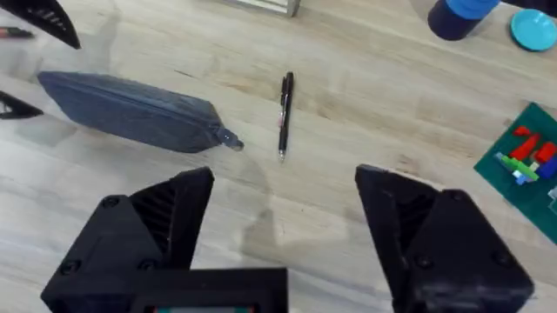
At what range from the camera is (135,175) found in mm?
450

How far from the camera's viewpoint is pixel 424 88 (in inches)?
20.07

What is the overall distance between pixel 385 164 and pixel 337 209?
9.9cm

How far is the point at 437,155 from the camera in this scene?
481 mm

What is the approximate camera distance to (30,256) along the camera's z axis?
1.364 feet

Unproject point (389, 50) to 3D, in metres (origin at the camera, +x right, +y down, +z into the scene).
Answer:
(0.176, -0.166, 0.524)

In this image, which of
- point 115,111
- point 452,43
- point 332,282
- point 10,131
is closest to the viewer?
point 115,111

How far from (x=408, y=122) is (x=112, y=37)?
1.588 feet

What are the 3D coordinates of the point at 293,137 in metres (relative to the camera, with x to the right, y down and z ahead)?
(0.017, -0.021, 0.476)

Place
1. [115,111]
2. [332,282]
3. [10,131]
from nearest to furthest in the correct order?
[115,111] → [332,282] → [10,131]

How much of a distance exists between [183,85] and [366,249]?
36.2 centimetres

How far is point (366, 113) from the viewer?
0.49 m

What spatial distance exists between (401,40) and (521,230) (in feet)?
1.12

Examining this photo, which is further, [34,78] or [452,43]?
[452,43]

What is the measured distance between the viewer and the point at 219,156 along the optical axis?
46.3cm

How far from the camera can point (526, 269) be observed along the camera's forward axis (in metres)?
0.45

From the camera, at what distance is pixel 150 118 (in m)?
0.39

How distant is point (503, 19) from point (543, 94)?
147mm

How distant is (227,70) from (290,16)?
0.469ft

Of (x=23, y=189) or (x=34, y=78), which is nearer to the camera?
(x=23, y=189)

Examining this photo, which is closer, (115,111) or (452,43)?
(115,111)

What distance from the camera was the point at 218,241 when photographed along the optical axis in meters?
0.43

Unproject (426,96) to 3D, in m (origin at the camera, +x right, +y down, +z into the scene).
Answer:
(0.230, -0.089, 0.506)
